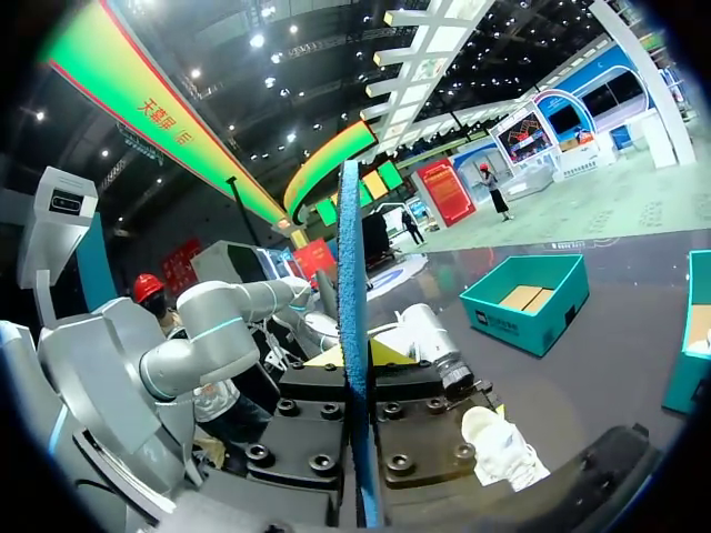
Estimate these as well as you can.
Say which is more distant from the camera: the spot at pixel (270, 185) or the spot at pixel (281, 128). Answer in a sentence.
Of the spot at pixel (270, 185) and the spot at pixel (281, 128), the more distant from the viewpoint is the spot at pixel (270, 185).

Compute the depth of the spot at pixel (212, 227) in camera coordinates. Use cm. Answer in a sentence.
The spot at pixel (212, 227) appears at a camera distance of 684 centimetres.

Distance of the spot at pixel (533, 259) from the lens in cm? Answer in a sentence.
The range from the camera to the spot at pixel (533, 259) is 69 centimetres.

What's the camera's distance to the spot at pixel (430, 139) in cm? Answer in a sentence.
In this image, the depth of the spot at pixel (430, 139) is roughly 842 centimetres.

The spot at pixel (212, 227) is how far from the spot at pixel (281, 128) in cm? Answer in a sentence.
The spot at pixel (281, 128) and the spot at pixel (212, 227) sit about 398 centimetres from each other.

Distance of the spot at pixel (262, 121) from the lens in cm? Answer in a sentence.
The spot at pixel (262, 121) has a depth from the camera of 555 centimetres.

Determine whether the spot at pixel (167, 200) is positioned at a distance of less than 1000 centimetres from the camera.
yes

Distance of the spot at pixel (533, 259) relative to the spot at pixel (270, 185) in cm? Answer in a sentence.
The distance of the spot at pixel (270, 185) from the spot at pixel (533, 259) is about 890 centimetres.

